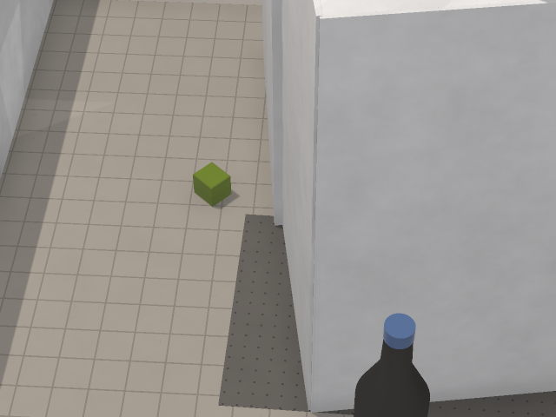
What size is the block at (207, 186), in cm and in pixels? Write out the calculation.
Real size ≈ 5.2 cm
Endpoints: (197, 194), (227, 173)
Size in pixels = sqrt((227 - 197)^2 + (194 - 173)^2) = 37 px
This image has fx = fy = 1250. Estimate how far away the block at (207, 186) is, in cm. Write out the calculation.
Depth = focal length * real size / size in pixels = 1250 * 5.2 / 37 = 175.7 cm
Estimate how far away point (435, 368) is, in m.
1.431
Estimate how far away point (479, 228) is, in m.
1.256
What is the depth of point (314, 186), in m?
1.192
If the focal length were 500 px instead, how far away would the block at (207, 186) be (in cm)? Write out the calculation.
Depth = focal length * real size / size in pixels = 500 * 5.2 / 37 = 70.3 cm
